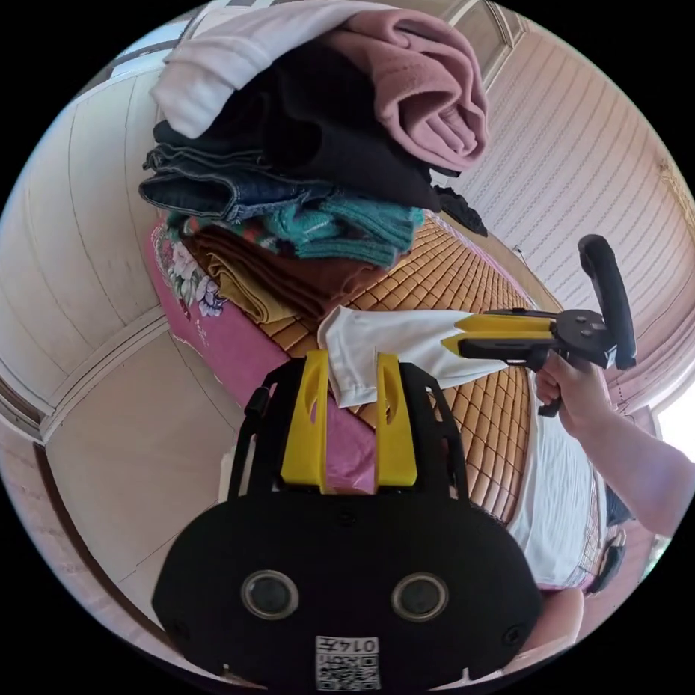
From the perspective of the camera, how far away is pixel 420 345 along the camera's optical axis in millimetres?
321

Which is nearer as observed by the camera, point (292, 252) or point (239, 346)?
point (292, 252)

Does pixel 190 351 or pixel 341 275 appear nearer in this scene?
pixel 341 275

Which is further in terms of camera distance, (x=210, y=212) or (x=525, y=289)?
(x=525, y=289)

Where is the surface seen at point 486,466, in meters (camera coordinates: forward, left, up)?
(0.242, -0.205, -0.177)

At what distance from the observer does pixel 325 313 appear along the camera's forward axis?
239 mm

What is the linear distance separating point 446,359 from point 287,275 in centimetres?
27.5

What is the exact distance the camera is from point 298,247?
0.690 ft

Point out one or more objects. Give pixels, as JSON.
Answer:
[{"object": "floor", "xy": [127, 433]}]

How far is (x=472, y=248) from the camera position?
2.766 ft

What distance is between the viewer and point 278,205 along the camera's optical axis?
0.126 meters

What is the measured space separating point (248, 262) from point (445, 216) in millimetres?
1267

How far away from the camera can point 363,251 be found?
0.679 ft

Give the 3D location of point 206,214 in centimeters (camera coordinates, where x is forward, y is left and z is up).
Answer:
(11.7, 10.5, 9.8)

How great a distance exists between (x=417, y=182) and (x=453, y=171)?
82mm

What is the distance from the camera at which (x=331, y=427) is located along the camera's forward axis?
233mm

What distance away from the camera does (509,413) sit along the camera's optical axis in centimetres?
31.6

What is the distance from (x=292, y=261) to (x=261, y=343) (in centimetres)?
11.0
